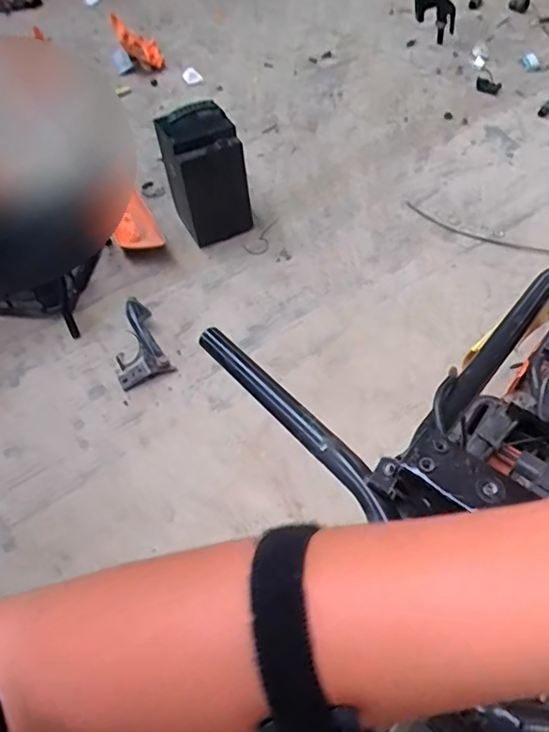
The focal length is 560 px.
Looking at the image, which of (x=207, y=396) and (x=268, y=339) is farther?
(x=268, y=339)

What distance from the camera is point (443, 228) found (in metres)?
1.47

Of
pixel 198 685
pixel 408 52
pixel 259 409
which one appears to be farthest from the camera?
pixel 408 52

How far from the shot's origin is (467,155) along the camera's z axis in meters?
1.65

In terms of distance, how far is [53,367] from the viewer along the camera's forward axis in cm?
118.5

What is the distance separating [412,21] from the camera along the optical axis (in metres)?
2.24

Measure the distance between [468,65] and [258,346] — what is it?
153.5 cm

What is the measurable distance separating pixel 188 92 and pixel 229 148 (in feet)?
3.03

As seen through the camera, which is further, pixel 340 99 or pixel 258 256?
pixel 340 99

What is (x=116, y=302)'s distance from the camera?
1279 millimetres

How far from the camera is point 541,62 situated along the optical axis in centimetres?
201.2

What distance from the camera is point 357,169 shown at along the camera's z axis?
65.17 inches

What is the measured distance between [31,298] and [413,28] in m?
1.89

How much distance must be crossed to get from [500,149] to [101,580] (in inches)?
69.96

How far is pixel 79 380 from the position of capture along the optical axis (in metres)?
1.16

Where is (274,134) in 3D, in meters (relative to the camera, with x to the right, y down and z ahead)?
(0.002, -0.766, 1.847)

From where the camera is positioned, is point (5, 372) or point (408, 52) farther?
point (408, 52)

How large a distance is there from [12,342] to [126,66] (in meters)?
1.57

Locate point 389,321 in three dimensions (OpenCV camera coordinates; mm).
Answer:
(257, -100, 1255)

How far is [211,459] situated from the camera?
1064 mm

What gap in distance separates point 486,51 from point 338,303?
1491 mm

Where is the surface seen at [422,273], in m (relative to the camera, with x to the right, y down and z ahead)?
(0.360, -0.223, 1.355)

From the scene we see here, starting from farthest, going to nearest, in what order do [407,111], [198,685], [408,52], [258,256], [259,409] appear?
[408,52]
[407,111]
[258,256]
[259,409]
[198,685]
